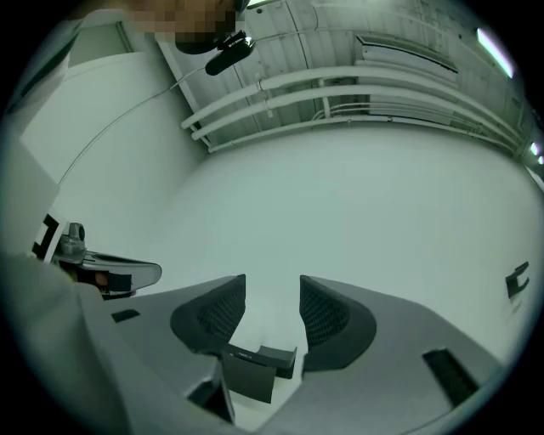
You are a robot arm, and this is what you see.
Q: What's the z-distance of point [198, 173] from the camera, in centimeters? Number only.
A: 115.6
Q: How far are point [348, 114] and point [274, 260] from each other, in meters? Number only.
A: 1.380
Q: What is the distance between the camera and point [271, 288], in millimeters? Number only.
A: 353
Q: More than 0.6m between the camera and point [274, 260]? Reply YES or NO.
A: NO
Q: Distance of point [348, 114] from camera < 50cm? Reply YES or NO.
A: NO
